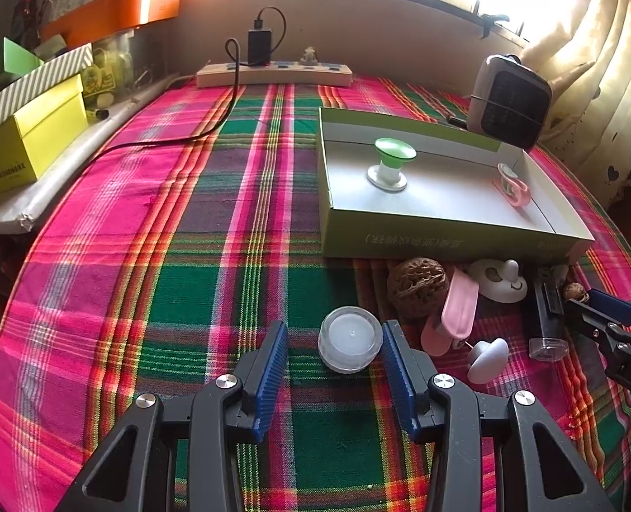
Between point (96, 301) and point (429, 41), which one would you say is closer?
point (96, 301)

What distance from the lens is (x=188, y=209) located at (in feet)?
0.584

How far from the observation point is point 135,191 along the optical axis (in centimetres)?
18.7

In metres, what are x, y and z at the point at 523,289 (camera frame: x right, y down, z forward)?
(0.122, 0.020, 0.131)

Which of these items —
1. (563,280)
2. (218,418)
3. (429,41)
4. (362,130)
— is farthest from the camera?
(429,41)

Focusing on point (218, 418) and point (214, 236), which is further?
point (214, 236)

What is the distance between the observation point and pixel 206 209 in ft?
0.591

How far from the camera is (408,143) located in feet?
0.813

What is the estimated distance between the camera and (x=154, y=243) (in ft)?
0.516

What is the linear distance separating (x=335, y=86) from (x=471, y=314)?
0.407 m

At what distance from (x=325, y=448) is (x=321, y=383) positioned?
30 millimetres

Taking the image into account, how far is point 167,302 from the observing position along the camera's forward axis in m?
0.134

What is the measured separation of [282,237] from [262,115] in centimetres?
19.3

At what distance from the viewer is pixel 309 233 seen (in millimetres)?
172

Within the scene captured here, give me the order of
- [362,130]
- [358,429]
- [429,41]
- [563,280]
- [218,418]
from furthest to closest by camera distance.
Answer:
[429,41], [362,130], [563,280], [358,429], [218,418]

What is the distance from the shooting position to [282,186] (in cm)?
20.0

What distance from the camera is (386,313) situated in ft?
0.462

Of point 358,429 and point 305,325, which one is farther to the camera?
point 305,325

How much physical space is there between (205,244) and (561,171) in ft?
1.800

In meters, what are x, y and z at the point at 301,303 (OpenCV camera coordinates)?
(-0.007, 0.024, 0.141)

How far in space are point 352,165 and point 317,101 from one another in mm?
164

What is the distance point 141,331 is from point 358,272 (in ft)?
0.407

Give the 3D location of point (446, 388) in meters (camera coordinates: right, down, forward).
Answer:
(0.039, 0.040, 0.070)
